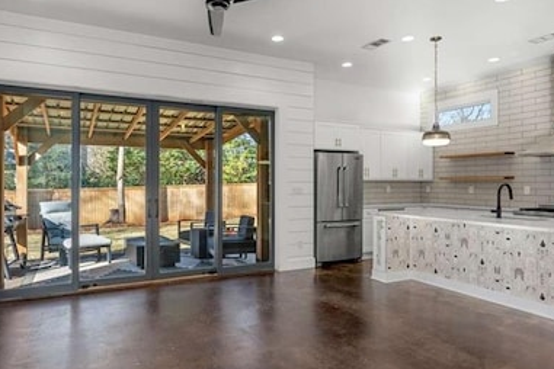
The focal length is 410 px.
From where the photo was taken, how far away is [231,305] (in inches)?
178

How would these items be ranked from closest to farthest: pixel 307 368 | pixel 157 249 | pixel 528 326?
pixel 307 368 < pixel 528 326 < pixel 157 249

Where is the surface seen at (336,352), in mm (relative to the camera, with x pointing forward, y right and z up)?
(3310, 476, -1350)

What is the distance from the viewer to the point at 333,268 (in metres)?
6.51

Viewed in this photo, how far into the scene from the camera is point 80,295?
16.1 ft

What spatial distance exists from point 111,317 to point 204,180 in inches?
91.1

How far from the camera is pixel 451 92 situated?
7811 mm

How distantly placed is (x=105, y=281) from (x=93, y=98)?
233 centimetres

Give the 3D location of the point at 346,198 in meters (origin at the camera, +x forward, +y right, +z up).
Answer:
(6.87, 1.16, -0.23)

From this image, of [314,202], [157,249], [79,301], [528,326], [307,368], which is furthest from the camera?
[314,202]

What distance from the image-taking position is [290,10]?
446 cm

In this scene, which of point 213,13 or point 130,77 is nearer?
point 213,13

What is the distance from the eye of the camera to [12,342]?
137 inches

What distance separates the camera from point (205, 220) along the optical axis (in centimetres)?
592

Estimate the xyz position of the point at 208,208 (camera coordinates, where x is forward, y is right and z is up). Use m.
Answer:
(5.91, -1.00, -0.35)

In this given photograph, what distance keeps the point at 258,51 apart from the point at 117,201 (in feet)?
9.41

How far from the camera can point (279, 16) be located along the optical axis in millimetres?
4616

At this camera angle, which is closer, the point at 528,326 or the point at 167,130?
the point at 528,326

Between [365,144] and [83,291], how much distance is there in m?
5.04

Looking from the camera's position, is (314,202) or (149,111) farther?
(314,202)

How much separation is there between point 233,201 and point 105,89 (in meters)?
2.31

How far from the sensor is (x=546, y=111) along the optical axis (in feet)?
20.5

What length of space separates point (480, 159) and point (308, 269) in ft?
12.0
